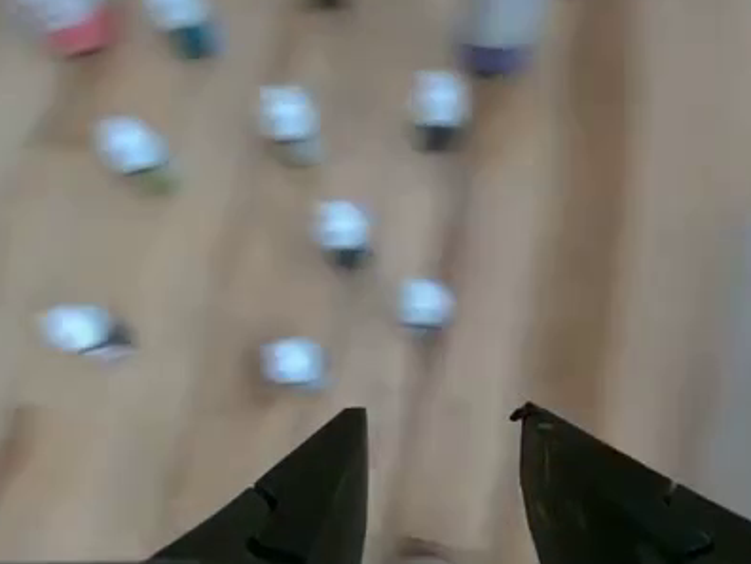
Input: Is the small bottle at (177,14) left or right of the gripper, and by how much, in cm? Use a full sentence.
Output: Compared with the fingertips, the small bottle at (177,14) sits off to the side by 11.2 centimeters left.
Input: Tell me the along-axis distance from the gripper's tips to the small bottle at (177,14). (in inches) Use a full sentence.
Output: In the pointing direction, the distance still to close between the jaws and the small bottle at (177,14) is 8.9 inches.
